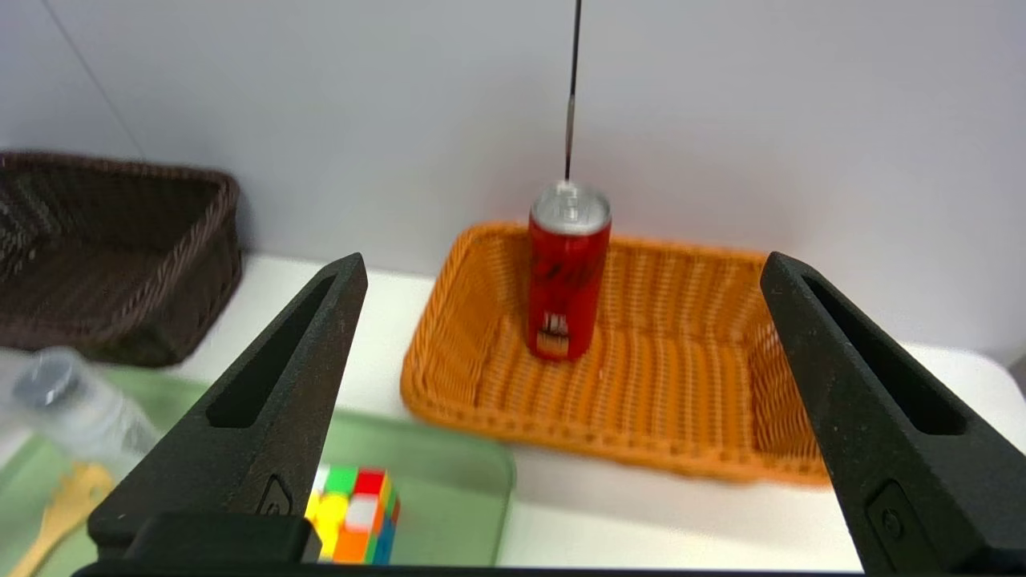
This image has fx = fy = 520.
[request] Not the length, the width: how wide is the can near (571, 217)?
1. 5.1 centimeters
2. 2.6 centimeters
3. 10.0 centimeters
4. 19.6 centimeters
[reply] 1
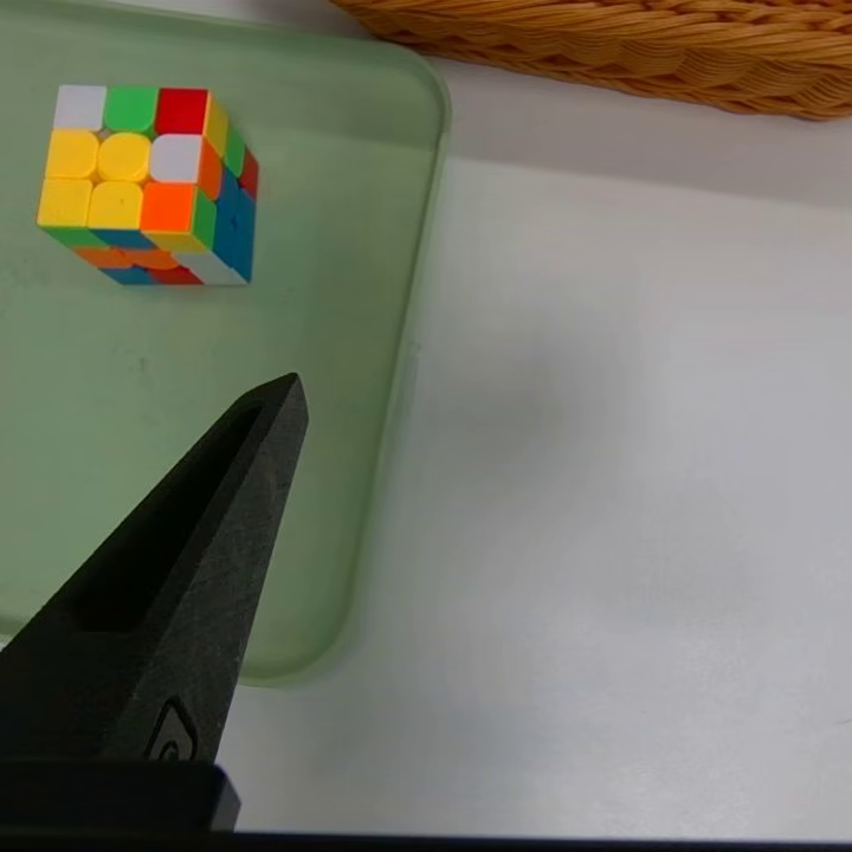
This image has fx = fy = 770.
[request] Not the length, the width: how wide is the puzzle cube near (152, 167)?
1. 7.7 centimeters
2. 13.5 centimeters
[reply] 1
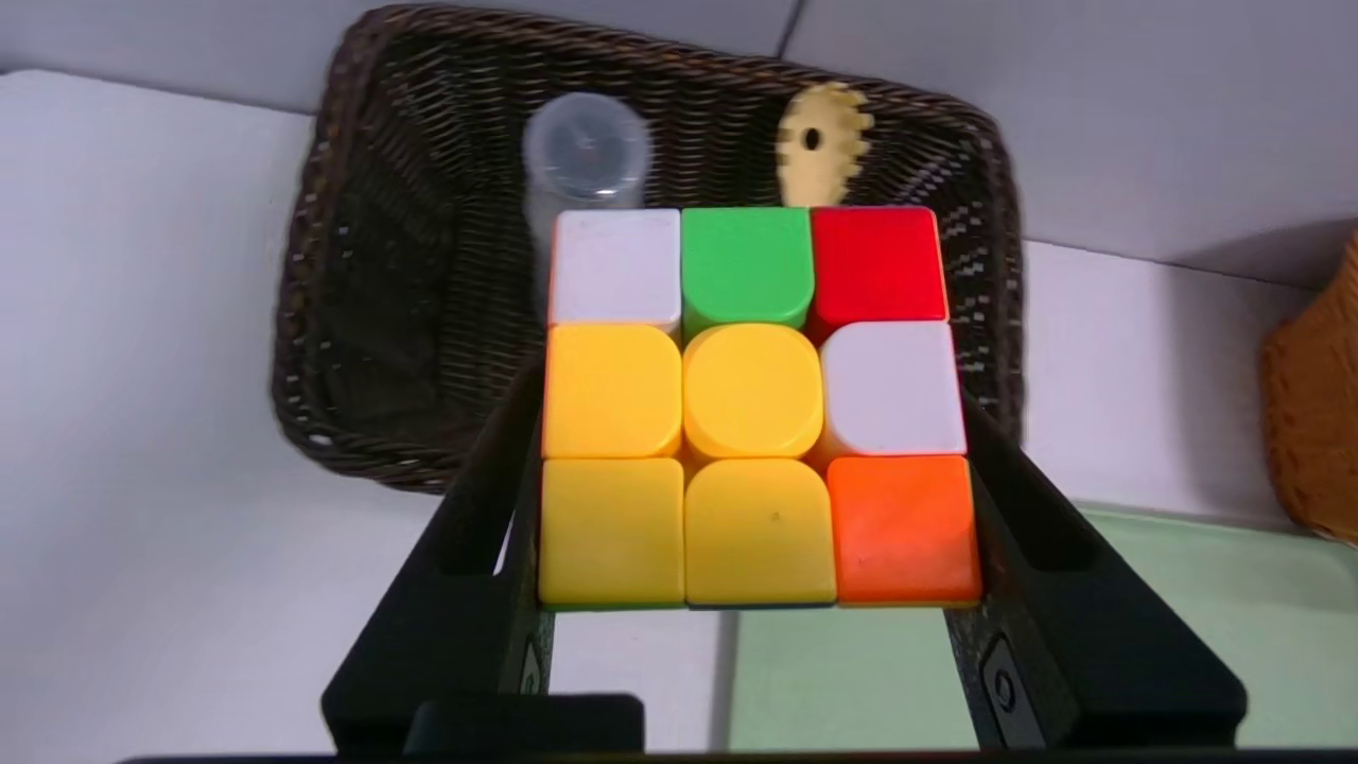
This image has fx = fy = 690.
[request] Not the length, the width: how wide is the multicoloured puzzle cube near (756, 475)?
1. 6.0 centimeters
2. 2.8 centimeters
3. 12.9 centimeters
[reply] 1
